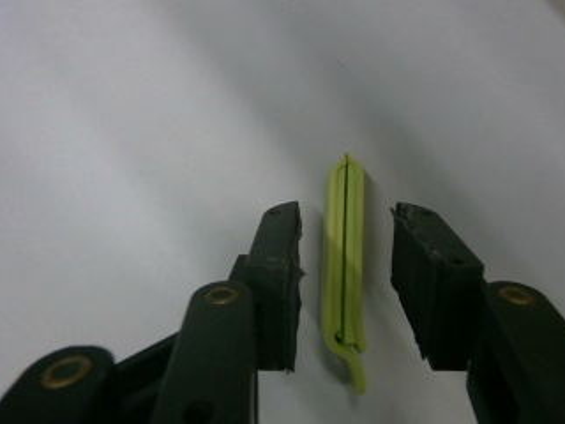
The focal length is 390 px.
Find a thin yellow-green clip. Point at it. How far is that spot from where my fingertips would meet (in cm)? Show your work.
Where the fingertips would meet: at (345, 233), depth ≈ 11.2 cm
Thin yellow-green clip: at (343, 336), depth ≈ 10.6 cm
Forward = object depth − fingertip depth = 10.6 − 11.2 = -0.6 cm
Right of the fingertips ≈ -0.1 cm
Down from the fingertips ≈ 2.8 cm
Distance = √(forward² + right² + down²) = √((-0.6)² + (-0.1)² + 2.8²) = 2.9 cm
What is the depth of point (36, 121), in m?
0.12
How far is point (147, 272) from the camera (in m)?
0.12
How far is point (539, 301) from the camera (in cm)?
6.7
